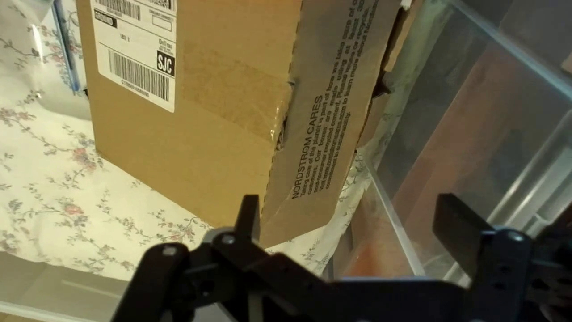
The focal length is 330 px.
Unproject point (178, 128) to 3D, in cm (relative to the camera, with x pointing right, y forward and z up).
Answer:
(-10.9, 32.4, 3.5)

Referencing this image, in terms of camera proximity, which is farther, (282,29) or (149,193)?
(149,193)

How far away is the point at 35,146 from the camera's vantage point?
500 mm

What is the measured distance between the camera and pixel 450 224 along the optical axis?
146 millimetres

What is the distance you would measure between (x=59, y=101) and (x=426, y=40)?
0.49 meters

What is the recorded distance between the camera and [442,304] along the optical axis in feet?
0.28

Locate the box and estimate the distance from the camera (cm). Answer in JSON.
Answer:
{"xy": [215, 129], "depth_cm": 29.6}

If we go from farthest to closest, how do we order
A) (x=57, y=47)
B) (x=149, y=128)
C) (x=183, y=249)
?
(x=57, y=47)
(x=149, y=128)
(x=183, y=249)

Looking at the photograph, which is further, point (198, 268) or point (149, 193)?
point (149, 193)

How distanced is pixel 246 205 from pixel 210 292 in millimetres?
39

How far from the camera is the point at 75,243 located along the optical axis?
609 millimetres

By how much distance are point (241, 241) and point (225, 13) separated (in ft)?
0.62

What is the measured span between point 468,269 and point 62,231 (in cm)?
67.2

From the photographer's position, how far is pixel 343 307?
74 mm

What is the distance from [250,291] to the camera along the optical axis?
9.6 cm

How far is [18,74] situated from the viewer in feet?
1.45

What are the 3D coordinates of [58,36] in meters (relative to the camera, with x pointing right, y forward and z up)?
(-0.287, 0.410, 0.159)

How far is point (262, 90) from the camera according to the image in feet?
0.82
